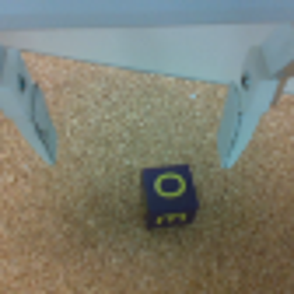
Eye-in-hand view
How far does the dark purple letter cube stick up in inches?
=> Its top is 1.4 inches up.
